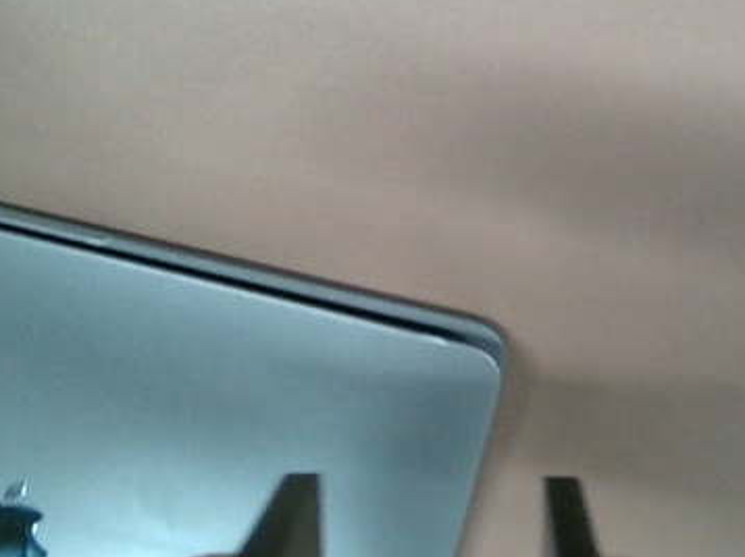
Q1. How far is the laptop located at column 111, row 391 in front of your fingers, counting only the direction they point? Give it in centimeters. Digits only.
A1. 9.5

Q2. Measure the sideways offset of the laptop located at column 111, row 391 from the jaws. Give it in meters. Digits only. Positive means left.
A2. +0.109

